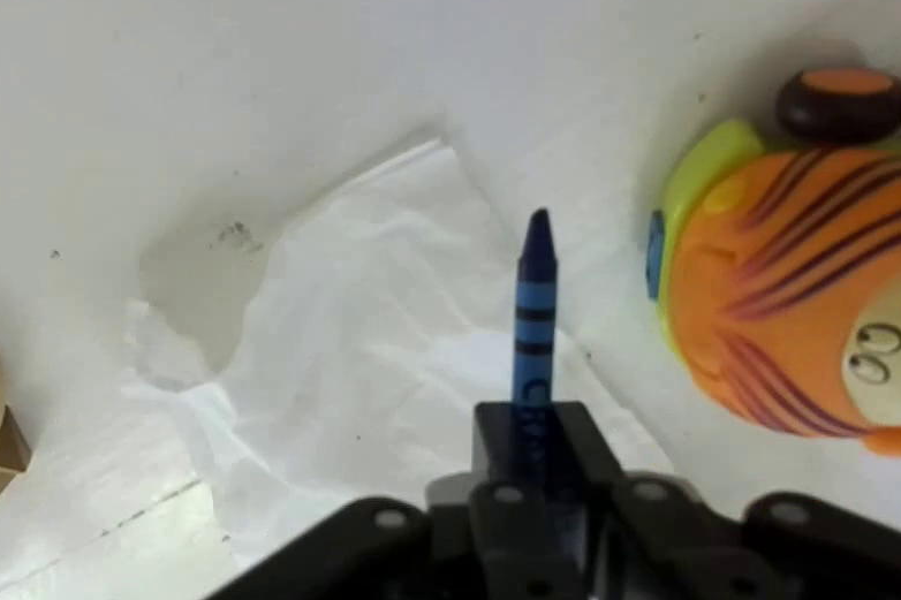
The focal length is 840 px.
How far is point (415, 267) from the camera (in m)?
0.252
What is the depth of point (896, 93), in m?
0.196
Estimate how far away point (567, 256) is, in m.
0.253
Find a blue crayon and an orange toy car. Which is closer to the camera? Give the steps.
Blue crayon: pixel (535, 264), depth ≈ 15.8 cm
Orange toy car: pixel (883, 272), depth ≈ 18.3 cm
Depths: 15.8 < 18.3
Closer to the camera: blue crayon
